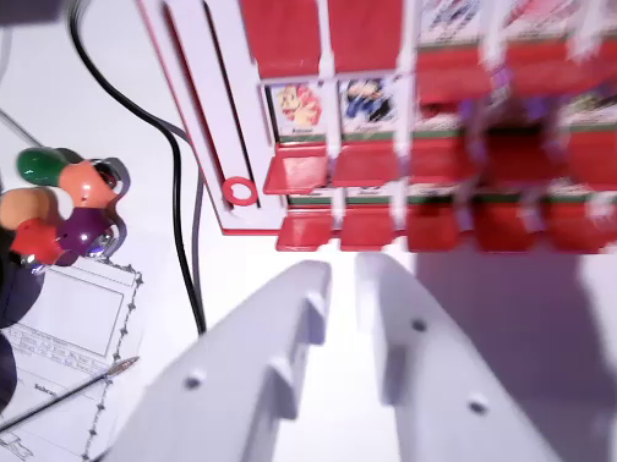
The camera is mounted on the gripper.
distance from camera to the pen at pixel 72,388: 27 centimeters
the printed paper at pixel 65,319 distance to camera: 27 centimeters
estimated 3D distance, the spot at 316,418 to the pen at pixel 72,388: 16 centimeters
